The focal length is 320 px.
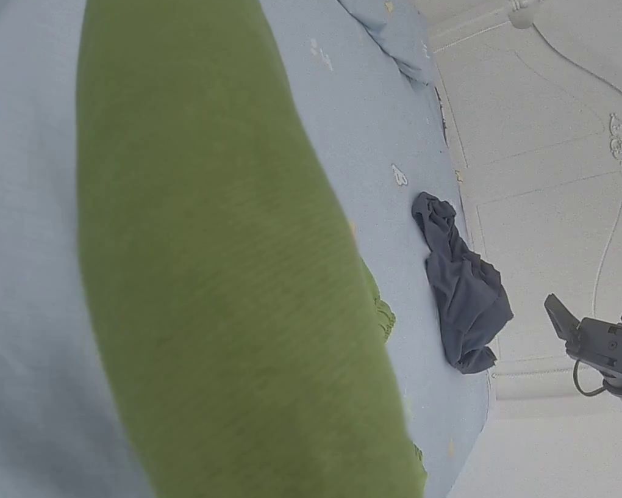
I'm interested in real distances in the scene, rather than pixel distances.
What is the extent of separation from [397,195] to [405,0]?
1.992 ft

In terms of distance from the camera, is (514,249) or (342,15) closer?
(342,15)

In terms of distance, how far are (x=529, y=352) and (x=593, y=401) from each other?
23.8 cm

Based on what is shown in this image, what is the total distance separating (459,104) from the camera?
1.022 metres

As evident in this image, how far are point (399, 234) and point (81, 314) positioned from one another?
1.344 feet

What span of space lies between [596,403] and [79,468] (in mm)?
1069

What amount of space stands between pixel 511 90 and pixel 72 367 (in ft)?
4.146

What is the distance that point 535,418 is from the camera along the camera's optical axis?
0.709 m

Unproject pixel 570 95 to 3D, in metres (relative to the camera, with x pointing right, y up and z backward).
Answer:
(0.819, 0.502, -0.774)

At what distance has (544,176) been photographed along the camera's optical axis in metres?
0.811

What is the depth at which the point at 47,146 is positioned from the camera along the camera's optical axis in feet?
0.406

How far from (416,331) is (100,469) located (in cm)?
40.7

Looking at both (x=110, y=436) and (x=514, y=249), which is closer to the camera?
(x=110, y=436)

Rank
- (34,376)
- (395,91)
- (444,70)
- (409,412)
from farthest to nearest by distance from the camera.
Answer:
(444,70) > (395,91) > (409,412) > (34,376)

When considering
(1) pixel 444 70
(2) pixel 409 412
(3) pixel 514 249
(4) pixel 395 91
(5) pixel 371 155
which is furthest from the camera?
(1) pixel 444 70

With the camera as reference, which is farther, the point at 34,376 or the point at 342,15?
the point at 342,15

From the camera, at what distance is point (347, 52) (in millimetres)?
464

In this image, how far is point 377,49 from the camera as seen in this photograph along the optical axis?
620 mm

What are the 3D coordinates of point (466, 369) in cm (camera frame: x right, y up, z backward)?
(29.5, -22.6, -53.6)

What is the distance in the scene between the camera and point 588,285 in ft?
2.283

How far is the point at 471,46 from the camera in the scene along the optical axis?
1.011 metres

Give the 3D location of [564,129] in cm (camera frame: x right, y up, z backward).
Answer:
(77.6, 38.2, -78.1)

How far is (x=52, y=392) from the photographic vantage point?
10.5cm
